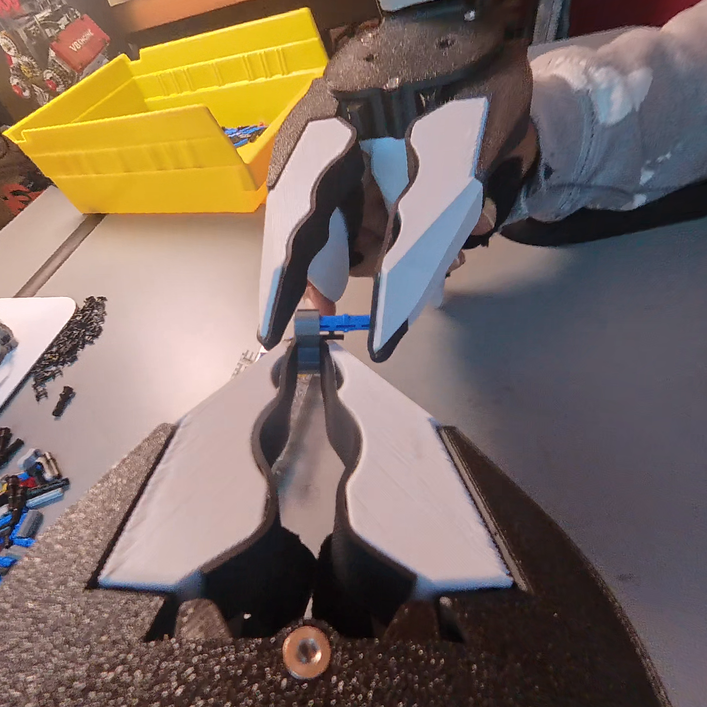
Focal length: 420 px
Input: If you stretched a string from the spot at pixel (482, 460) straight to the spot at pixel (406, 551), how long would it be? No need to be exact.
Output: They're about 3cm apart.
Input: If you stretched a string from the spot at pixel (450, 475) straight to the spot at pixel (643, 314), how long would it be? No need to be exact.
Output: They're about 23cm apart.
Input: If you stretched a string from the spot at pixel (600, 415) straight to the spot at pixel (652, 165), how long would it be? No need to be exact.
Output: They're about 15cm apart.
Input: Is the camera closer to the spot at pixel (652, 165) than to the spot at pixel (111, 263)? Yes or no?
Output: Yes.
Input: What distance separates the spot at pixel (450, 475) from the camera? No need to be exact.
Output: About 8cm.
Input: Work out how far the spot at pixel (643, 314) is from the camera's viewpoint. No need to be exact.
Output: 25cm, roughly.
Input: If I'm looking through this camera, how far away is the spot at pixel (482, 460)? No need to be exact.
Output: The camera is 9cm from the spot at pixel (482, 460).
Input: I need to know which of the spot at pixel (406, 551) and the spot at pixel (600, 415) is farther from the camera.
Output: The spot at pixel (600, 415) is the more distant one.
